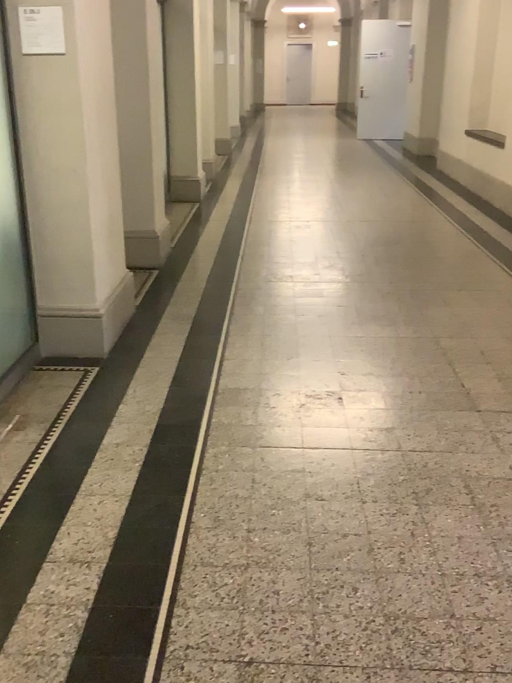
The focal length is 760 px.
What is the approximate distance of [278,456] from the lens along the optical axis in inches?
119

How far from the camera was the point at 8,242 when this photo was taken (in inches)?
142

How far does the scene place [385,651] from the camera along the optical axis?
2015 mm

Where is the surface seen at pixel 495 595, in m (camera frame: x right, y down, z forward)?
(0.71, 0.75, 2.24)

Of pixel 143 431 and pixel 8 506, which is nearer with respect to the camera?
pixel 8 506

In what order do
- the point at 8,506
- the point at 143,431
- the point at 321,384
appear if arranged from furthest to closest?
1. the point at 321,384
2. the point at 143,431
3. the point at 8,506

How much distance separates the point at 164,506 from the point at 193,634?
67cm

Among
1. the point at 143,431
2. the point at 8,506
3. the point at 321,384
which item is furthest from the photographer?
the point at 321,384

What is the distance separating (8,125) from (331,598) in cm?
277

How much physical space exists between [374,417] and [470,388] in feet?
2.01

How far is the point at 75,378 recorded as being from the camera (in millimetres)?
3781

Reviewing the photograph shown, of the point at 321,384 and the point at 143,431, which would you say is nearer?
the point at 143,431

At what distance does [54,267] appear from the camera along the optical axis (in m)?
3.97

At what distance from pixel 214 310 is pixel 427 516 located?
245 centimetres

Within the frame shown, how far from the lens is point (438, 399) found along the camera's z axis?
3.58 metres

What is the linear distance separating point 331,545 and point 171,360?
1774 mm

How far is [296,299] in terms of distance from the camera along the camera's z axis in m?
4.97

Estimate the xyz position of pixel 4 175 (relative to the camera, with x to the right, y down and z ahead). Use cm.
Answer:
(-119, -78, 355)

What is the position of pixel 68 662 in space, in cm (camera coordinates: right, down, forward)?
(-49, 84, 195)

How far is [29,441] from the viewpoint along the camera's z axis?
3.11 meters

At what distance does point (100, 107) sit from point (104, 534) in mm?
2280

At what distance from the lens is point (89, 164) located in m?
3.83

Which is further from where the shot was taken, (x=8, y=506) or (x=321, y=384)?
(x=321, y=384)
